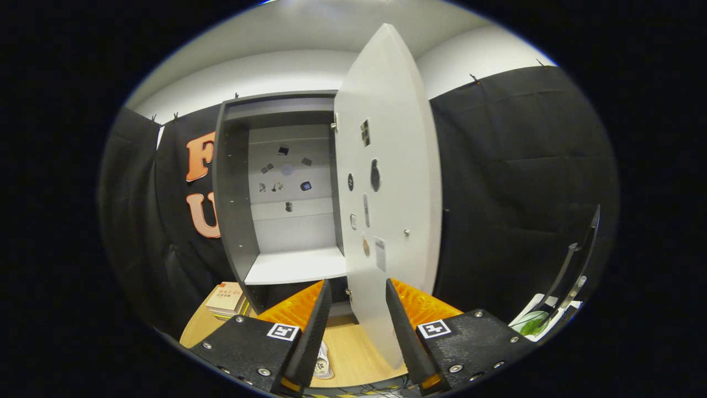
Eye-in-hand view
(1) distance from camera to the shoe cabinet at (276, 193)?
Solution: 68 cm
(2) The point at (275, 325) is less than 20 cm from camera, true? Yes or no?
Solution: Yes
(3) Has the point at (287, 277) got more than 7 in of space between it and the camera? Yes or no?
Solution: Yes
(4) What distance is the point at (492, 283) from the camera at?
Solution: 67 cm
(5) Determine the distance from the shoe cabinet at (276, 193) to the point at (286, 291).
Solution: 47 cm
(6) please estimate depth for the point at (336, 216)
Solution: 70 cm
